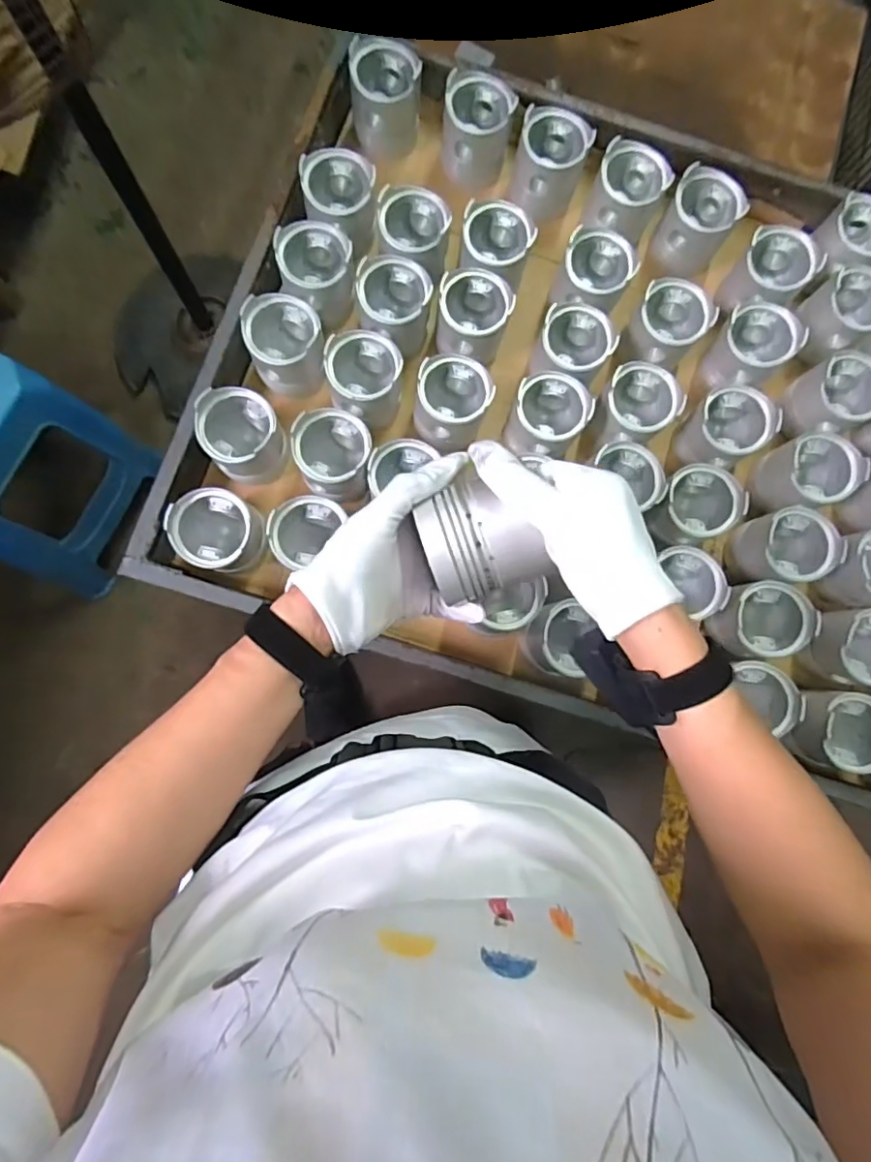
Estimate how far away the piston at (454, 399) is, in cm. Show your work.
Opposite edges: (450, 356), (450, 452)
Real span ≈ 11.4 cm
Span in pixels = 452 - 356 = 96 px
Focal length ≈ 580 px
Distance = focal length × real span / span in pixels = 580 × 11.4 / 96 = 68.9 cm
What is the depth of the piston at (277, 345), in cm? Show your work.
Opposite edges: (283, 294), (283, 397)
Real span ≈ 12.2 cm
Span in pixels = 397 - 294 = 103 px
Distance = focal length × real span / span in pixels = 580 × 12.2 / 103 = 68.7 cm
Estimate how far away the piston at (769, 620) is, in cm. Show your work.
Opposite edges: (705, 623), (818, 623)
Real span ≈ 12.9 cm
Span in pixels = 818 - 705 = 113 px
Distance = focal length × real span / span in pixels = 580 × 12.9 / 113 = 66.2 cm
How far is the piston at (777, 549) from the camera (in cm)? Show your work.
Opposite edges: (727, 542), (845, 549)
Real span ≈ 13.9 cm
Span in pixels = √((845 - 727)² + (549 - 542)²) = 118 px
Distance = focal length × real span / span in pixels = 580 × 13.9 / 118 = 68.3 cm
